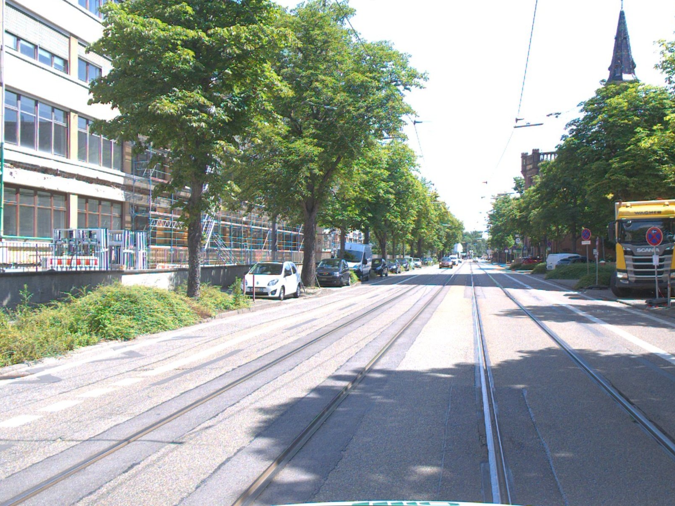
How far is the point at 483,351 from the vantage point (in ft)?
36.2

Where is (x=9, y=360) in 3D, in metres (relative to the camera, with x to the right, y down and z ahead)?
(-5.08, 1.59, 10.84)

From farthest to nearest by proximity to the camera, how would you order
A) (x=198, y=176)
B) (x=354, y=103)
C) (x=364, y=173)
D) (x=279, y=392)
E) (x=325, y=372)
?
(x=364, y=173) → (x=354, y=103) → (x=198, y=176) → (x=325, y=372) → (x=279, y=392)

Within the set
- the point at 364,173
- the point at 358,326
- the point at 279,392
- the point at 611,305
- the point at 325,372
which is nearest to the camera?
the point at 279,392

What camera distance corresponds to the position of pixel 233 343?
12.7 meters

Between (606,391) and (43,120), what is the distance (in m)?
33.3

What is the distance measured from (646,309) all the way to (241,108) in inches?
541

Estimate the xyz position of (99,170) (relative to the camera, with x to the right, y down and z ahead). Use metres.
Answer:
(-13.50, -4.43, 39.35)

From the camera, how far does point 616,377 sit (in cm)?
863

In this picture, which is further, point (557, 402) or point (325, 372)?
point (325, 372)

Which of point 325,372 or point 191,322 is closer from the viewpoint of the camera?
point 325,372

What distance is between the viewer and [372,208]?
5138 centimetres

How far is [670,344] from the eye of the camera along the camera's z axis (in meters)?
12.2

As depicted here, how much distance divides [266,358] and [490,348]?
3.85 m

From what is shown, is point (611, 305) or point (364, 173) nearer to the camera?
point (611, 305)

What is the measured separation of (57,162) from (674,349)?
31811 mm

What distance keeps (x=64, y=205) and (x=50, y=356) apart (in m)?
27.2

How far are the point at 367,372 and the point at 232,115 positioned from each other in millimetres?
11568

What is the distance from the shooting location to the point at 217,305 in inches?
787

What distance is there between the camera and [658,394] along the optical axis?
297 inches

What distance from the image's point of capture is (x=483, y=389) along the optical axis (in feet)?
25.9

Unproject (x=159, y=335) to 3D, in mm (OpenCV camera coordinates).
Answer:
(-3818, 1686, 14820)

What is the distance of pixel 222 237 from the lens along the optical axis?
59.7 meters
